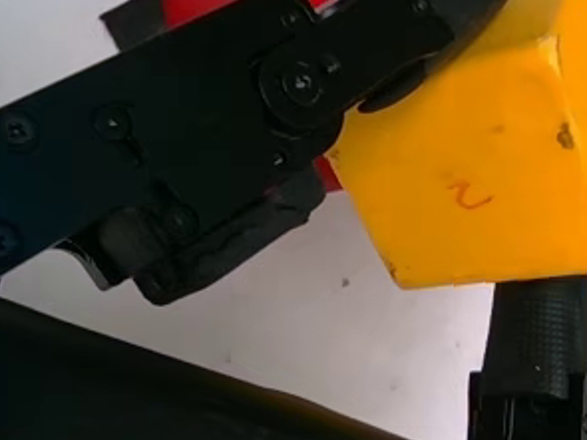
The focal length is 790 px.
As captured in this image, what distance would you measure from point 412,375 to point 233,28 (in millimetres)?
246

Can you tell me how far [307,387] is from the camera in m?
0.281

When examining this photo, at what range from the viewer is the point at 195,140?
8.7 centimetres

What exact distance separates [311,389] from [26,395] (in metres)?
0.230

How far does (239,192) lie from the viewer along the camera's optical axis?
0.090m

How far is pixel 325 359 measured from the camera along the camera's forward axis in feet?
0.924

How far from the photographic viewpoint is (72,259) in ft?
0.705

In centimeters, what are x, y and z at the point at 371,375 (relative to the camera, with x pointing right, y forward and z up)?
(3.0, 29.9, -6.0)

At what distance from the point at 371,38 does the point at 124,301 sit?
149 mm

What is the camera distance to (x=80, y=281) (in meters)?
0.217

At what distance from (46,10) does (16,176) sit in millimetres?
126

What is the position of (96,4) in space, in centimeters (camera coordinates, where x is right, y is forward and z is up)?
(-4.6, 19.8, 5.1)

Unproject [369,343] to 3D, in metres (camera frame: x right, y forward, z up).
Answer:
(0.029, 0.292, -0.046)

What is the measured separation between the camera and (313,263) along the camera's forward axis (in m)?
0.264

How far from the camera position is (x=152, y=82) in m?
0.085

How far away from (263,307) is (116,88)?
18.0 cm

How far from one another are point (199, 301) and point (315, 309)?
4.6cm

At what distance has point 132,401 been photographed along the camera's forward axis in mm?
64
